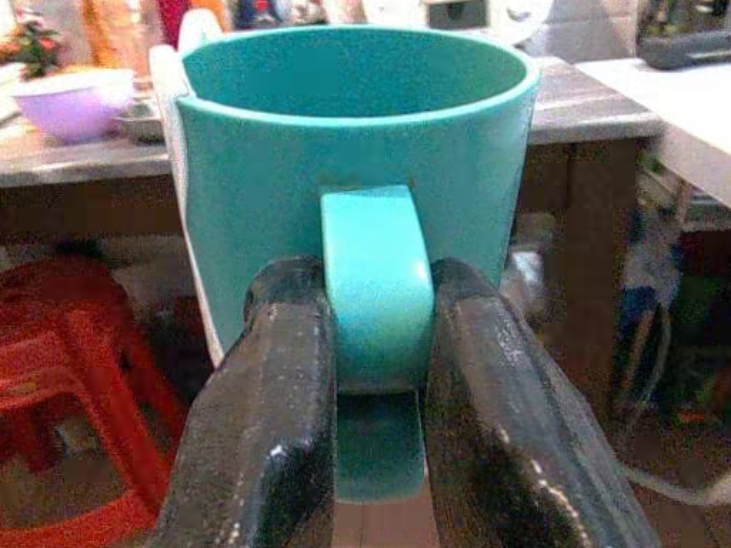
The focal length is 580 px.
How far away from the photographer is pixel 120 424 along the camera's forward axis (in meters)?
0.900

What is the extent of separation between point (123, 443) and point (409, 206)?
0.953 metres

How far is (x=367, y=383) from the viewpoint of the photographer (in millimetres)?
83

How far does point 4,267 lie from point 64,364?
22.32 inches

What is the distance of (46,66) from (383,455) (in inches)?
46.54

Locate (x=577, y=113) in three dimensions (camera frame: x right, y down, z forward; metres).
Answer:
(0.195, -0.149, 0.545)

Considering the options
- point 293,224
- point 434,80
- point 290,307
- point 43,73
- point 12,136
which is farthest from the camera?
point 43,73

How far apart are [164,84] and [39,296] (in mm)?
927

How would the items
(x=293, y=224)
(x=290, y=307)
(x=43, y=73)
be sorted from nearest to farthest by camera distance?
(x=290, y=307) → (x=293, y=224) → (x=43, y=73)

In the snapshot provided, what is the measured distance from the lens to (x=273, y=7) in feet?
3.547

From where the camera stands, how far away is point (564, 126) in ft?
1.712

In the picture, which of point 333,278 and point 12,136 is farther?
point 12,136

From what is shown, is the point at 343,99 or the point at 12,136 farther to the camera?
the point at 12,136

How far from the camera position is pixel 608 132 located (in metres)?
0.522

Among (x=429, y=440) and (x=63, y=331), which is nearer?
(x=429, y=440)

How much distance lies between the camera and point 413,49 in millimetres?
148

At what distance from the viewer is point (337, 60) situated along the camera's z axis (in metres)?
0.151

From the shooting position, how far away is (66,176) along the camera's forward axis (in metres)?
0.586

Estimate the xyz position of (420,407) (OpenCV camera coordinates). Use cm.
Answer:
(0.8, 2.0, 9.0)

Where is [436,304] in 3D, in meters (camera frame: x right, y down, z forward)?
(0.010, 0.004, 0.081)

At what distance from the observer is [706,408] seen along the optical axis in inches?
42.34

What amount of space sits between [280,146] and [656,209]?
953 millimetres
